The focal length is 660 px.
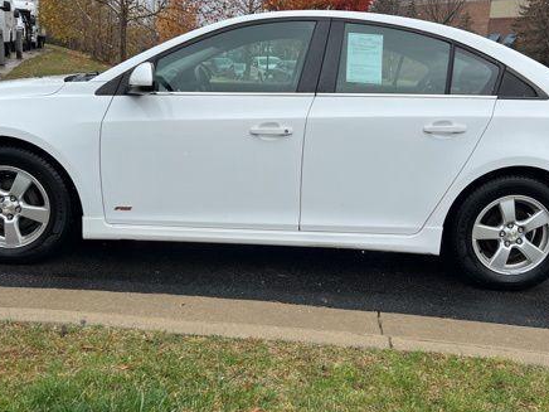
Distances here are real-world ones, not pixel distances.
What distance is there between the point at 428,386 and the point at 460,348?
56cm

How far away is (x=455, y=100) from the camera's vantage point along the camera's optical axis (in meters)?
4.01

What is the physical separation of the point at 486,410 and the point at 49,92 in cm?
311

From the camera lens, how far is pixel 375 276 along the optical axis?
451cm

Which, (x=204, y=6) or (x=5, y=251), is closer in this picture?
(x=5, y=251)

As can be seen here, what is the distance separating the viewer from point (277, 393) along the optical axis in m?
2.68

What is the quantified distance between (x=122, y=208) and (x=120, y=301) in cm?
65

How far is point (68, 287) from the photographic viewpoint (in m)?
4.01

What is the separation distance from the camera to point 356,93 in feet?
13.2

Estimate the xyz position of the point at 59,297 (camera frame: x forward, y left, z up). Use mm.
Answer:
(3746, 1213, -519)

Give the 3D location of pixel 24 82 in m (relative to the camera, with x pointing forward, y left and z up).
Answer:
(4.53, 1.72, 0.85)

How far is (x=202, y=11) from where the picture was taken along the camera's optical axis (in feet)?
51.7

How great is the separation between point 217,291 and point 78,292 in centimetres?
82

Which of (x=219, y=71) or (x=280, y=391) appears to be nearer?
(x=280, y=391)

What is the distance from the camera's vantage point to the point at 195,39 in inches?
162

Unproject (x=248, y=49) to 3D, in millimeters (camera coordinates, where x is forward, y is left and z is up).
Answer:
(4142, 163, 988)

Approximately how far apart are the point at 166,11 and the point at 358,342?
1431 cm

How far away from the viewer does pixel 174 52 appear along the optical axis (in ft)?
13.5

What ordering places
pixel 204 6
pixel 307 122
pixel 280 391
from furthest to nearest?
pixel 204 6
pixel 307 122
pixel 280 391

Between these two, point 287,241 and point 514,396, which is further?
point 287,241

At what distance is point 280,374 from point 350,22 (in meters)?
2.35

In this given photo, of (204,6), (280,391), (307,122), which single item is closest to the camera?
(280,391)

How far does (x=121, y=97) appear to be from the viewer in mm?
4046
